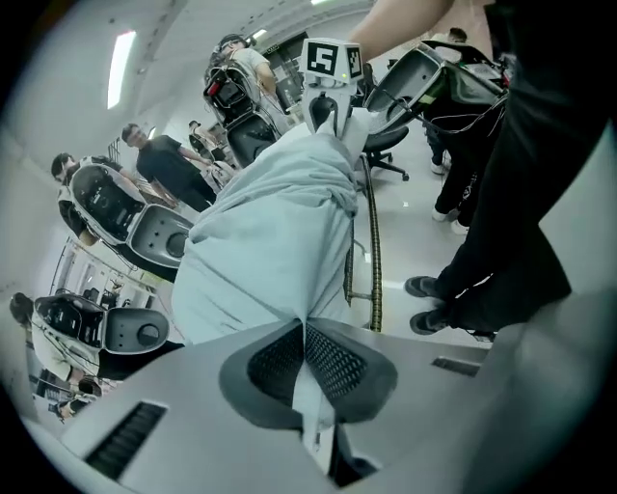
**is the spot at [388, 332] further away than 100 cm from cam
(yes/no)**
No.

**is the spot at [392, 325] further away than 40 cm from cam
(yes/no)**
Yes.

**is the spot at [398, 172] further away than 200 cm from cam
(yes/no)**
No.

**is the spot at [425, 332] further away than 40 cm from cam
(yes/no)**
Yes.

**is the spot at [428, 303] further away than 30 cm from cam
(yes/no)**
Yes.

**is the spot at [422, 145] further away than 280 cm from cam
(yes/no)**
No.

